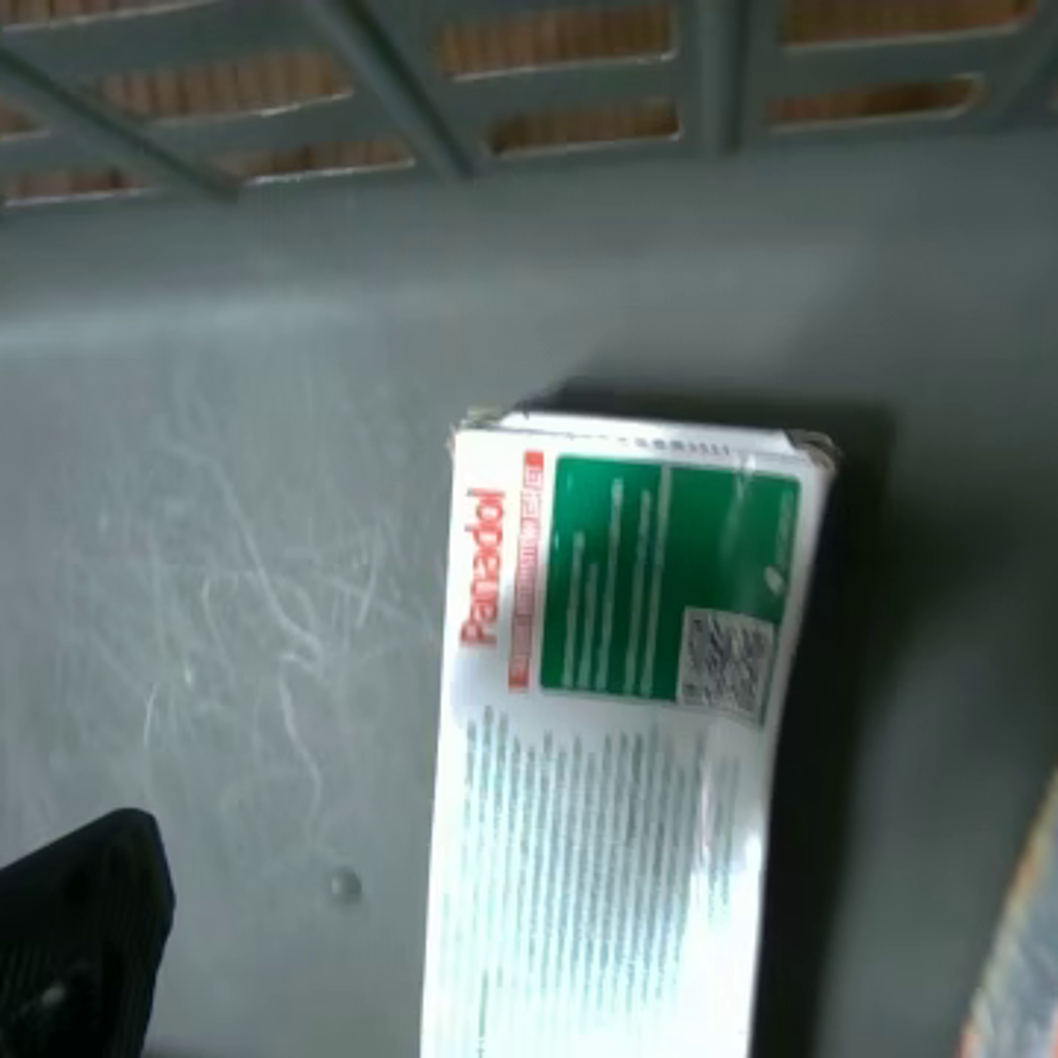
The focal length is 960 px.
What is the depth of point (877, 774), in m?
0.152
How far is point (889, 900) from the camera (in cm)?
15.5
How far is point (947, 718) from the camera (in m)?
0.150
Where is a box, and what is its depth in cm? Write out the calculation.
Position in the image: (630, 524)
Edges: (441, 733), (770, 750)
Size in pixels = √((770 − 441)² + (750 − 733)²) = 329 px
Physical size ≈ 4.6 cm
Distance from the camera = focal length × physical size / size in pixels = 960 × 4.6 / 329 = 13.4 cm
